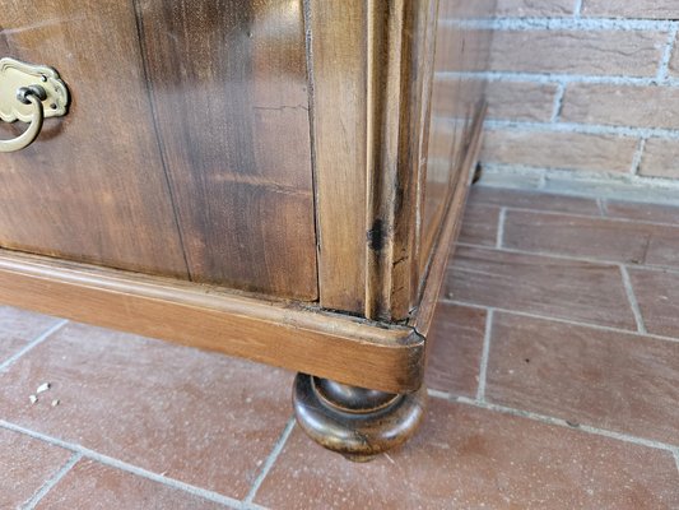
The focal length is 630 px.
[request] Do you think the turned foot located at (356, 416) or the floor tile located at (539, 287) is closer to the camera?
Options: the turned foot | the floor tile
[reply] the turned foot
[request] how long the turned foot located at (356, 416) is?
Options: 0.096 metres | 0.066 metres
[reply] 0.096 metres
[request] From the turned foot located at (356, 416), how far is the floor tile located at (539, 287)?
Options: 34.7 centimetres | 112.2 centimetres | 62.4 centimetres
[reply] 34.7 centimetres
